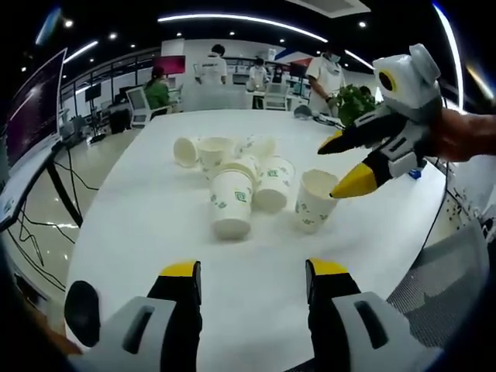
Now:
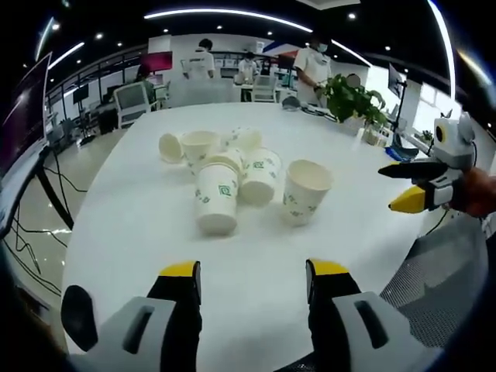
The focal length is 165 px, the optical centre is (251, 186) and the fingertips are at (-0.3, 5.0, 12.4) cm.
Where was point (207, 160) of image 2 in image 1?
[223, 166]
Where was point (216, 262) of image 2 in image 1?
[228, 266]
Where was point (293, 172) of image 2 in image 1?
[306, 181]
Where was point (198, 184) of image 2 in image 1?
[214, 190]
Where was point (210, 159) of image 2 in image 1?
[226, 165]
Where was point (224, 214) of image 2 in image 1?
[239, 219]
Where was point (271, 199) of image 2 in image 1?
[284, 207]
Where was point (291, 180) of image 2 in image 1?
[304, 190]
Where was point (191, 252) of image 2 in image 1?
[202, 255]
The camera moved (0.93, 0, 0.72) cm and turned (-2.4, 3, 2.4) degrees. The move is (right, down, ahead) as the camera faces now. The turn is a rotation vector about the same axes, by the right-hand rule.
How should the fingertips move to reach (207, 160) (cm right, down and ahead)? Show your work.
In image 1: (223, 166)
Lens distortion: small
Corrected for the turn = (223, 166) rotated by (2.4, -3, -2.4) degrees = (213, 160)
Disparity in x = 213 − 207 = 6 px, too small to triangulate
Depth by eye ≈ 26.2 cm
Right of the camera ≈ -7.3 cm
Down from the camera ≈ -4.3 cm
From the fingertips = (right, down, depth) − fingertips = (-7.3, -4.3, 26.2) − (-0.3, 5.0, 12.4) = (-7.0, -9.3, 13.8) cm
Between the fingers? no
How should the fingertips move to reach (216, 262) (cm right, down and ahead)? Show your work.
In image 1: (228, 266)
Lens distortion: small
Corrected for the turn = (228, 266) rotated by (2.4, -3, -2.4) degrees = (223, 259)
Disparity in x = 223 − 216 = 7 px, too small to triangulate
Depth by eye ≈ 19.2 cm
Right of the camera ≈ -4.5 cm
Down from the camera ≈ 9.7 cm
From the fingertips = (right, down, depth) − fingertips = (-4.5, 9.7, 19.2) − (-0.3, 5.0, 12.4) = (-4.2, 4.7, 6.8) cm
Between the fingers? no
